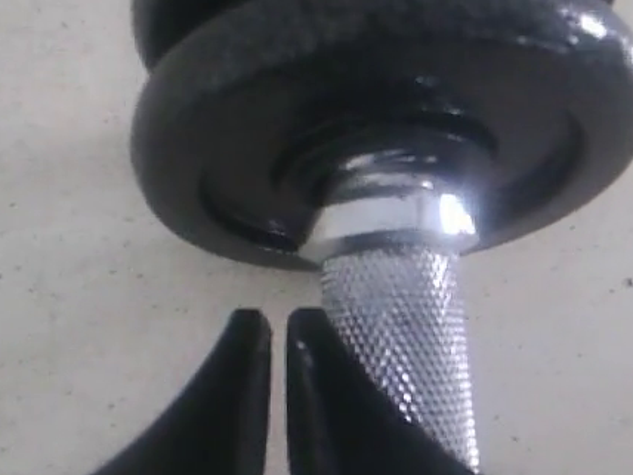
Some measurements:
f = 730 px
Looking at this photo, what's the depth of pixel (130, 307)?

The camera is 17.2cm from pixel (130, 307).

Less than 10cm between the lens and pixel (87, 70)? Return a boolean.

False

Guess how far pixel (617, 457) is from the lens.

The depth is 18.1cm.

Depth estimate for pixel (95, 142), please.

18.1cm from the camera.

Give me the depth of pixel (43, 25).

Somewhere near 18.6cm.

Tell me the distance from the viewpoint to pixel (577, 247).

Approximately 19.4cm.

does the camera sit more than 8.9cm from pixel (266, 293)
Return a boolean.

True

